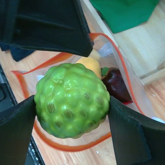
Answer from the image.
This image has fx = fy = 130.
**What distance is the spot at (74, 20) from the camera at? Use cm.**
11.0 cm, roughly.

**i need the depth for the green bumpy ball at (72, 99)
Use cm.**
Maybe 10.9 cm.

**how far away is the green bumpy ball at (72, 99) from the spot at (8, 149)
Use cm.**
Just about 5.5 cm.

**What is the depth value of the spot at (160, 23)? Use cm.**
About 42.9 cm.

